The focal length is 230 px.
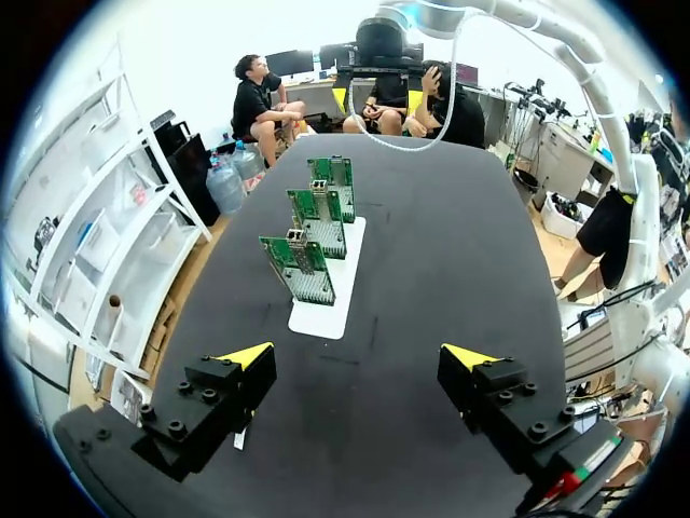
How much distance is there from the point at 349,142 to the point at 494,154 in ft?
1.56

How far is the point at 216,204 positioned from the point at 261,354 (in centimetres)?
187.6

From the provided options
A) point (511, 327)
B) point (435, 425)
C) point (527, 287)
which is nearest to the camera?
point (435, 425)

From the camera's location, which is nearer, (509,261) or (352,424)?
(352,424)

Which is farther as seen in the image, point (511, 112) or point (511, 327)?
point (511, 112)

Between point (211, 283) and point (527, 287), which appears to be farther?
point (211, 283)

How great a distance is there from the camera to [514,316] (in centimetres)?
29.1

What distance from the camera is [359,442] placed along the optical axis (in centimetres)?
21.3

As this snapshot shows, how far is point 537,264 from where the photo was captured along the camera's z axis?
341 millimetres

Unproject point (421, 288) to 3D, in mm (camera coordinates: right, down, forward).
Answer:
(98, 38, 334)

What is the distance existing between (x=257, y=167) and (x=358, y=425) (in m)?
1.87

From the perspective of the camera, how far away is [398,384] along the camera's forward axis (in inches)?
10.05

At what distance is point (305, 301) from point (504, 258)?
1.149 ft

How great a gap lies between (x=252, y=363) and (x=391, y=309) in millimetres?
258

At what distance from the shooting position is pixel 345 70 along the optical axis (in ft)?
0.84

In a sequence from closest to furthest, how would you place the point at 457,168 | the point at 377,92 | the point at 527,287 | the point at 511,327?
1. the point at 511,327
2. the point at 527,287
3. the point at 457,168
4. the point at 377,92

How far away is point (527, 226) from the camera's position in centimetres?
40.0

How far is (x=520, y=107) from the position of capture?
1.45 metres

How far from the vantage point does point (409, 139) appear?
0.63 meters

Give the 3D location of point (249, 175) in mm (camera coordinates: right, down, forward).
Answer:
(-856, -711, 1583)

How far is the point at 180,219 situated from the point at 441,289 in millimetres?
1900

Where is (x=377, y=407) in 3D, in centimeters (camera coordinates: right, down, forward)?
(2.7, 17.7, 24.0)

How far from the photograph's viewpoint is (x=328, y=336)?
0.30 m
